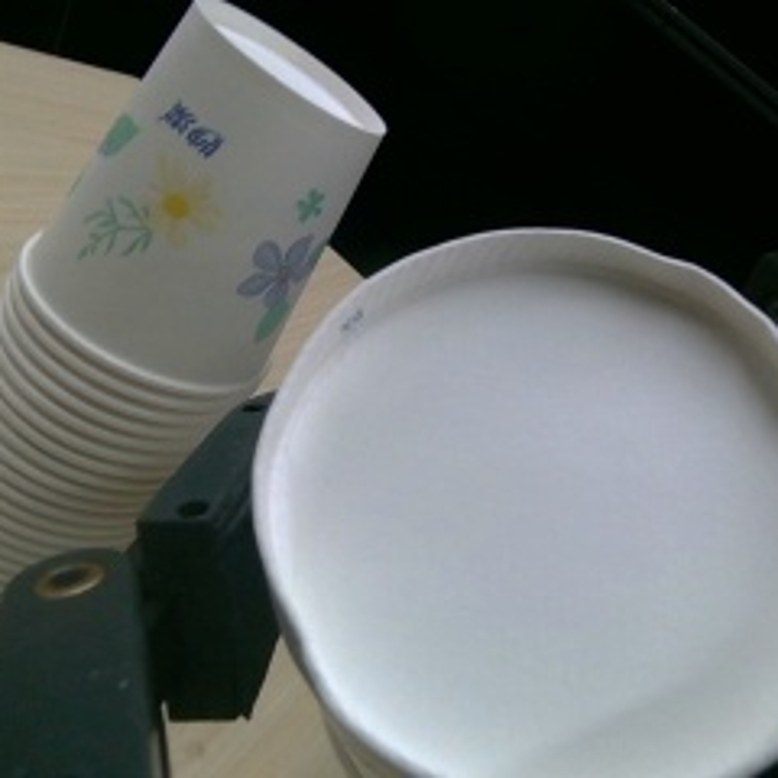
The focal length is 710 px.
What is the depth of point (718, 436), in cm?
7.5
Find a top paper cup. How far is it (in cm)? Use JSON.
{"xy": [176, 251], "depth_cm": 16.5}
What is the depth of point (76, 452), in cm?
18.7
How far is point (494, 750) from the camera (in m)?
0.06
